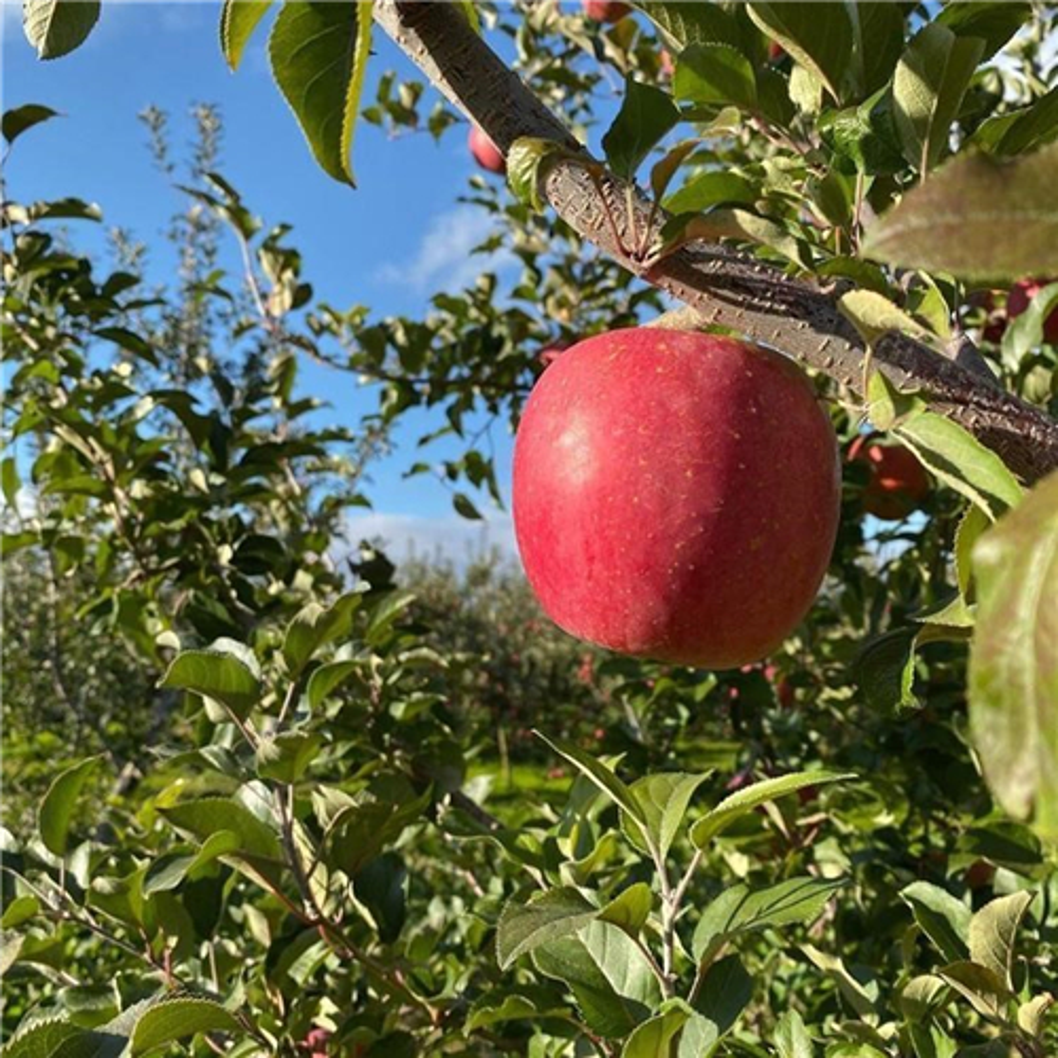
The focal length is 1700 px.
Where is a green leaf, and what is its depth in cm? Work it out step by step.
Location: (756, 800)
Edges: (690, 830), (853, 775)
Size in pixels = sqrt((853 - 690)**2 + (830 - 775)**2) = 172 px
True size ~ 7.0 cm
Depth = focal length * true size / size in pixels = 1700 * 7.0 / 172 = 69.2 cm
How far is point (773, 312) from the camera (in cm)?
67.5
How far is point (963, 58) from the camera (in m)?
0.667
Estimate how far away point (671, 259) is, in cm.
67.5
